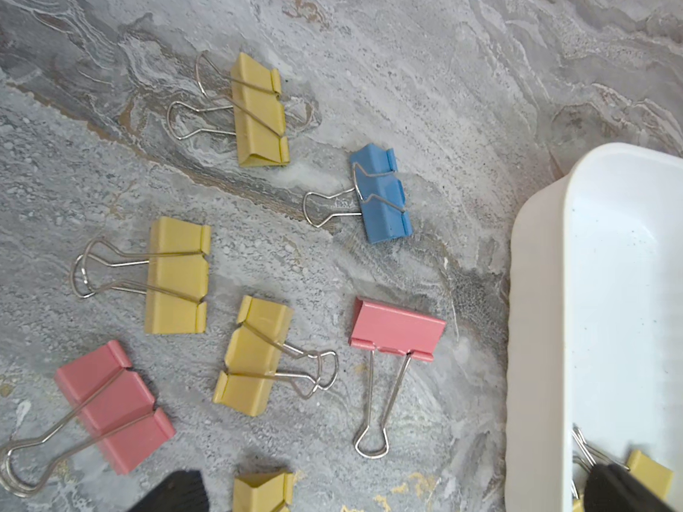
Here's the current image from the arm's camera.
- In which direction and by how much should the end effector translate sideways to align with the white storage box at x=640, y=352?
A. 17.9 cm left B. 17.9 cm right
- B. 17.9 cm right
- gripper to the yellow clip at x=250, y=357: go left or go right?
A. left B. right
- A. left
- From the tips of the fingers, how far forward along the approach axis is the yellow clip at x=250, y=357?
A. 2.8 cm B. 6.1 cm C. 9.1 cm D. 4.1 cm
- C. 9.1 cm
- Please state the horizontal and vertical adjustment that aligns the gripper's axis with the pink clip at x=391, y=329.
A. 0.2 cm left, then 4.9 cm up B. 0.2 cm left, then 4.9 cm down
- B. 0.2 cm left, then 4.9 cm down
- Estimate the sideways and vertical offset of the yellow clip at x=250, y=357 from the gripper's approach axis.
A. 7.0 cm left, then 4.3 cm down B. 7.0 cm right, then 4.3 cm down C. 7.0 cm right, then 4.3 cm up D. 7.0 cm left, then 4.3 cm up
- A. 7.0 cm left, then 4.3 cm down
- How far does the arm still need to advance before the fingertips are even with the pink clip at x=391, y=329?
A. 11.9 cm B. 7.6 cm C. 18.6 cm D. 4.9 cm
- A. 11.9 cm
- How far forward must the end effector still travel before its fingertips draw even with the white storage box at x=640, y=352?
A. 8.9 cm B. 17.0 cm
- B. 17.0 cm
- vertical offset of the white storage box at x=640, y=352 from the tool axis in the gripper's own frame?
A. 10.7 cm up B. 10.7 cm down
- B. 10.7 cm down
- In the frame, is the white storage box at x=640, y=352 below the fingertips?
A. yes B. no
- B. no
